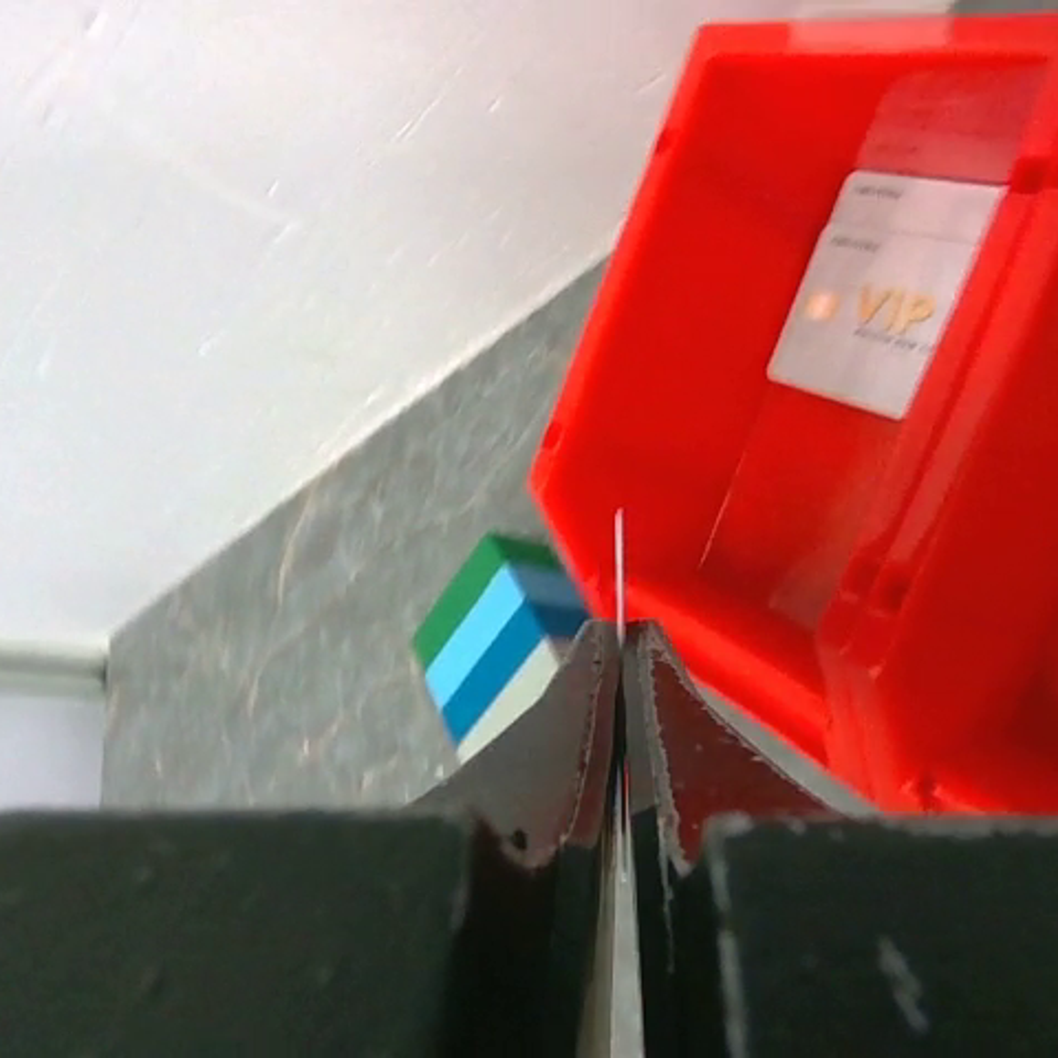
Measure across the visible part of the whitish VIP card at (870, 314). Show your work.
Real size: about 7.2 cm
Endpoints: (836, 400), (924, 179)
Apparent size = sqrt((924 - 836)^2 + (400 - 179)^2) = 238 px
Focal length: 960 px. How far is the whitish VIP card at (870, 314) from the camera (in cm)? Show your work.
Distance from the camera = focal length * real size / apparent size = 960 * 7.2 / 238 = 29.0 cm
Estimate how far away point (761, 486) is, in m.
0.317
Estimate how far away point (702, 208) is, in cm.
27.7
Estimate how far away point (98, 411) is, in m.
0.460
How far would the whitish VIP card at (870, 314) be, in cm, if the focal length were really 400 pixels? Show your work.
Distance from the camera = focal length * real size / apparent size = 400 * 7.2 / 238 = 12.1 cm
